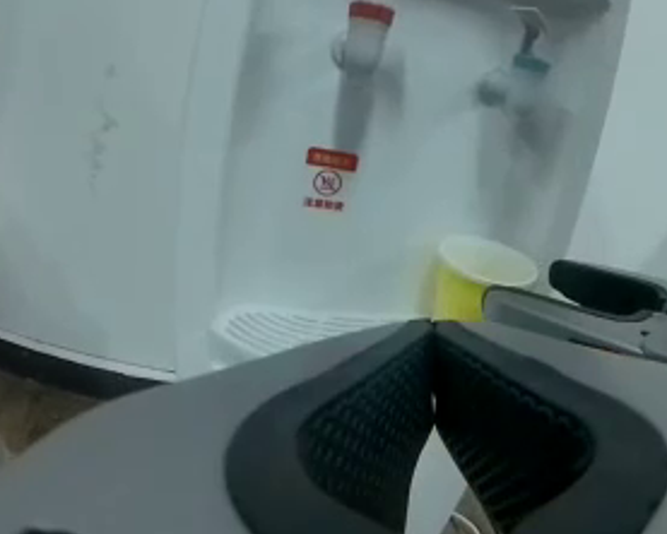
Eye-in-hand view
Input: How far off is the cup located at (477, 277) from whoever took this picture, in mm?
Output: 232 mm
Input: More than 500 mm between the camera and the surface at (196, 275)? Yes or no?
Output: no
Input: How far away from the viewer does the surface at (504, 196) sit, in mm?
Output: 258 mm
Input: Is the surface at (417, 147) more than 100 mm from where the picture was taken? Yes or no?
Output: yes
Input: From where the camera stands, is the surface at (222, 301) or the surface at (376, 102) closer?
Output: the surface at (376, 102)
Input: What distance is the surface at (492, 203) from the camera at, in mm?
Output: 261 mm
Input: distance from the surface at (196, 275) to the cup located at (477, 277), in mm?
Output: 179 mm
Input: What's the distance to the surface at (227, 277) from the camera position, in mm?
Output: 260 mm
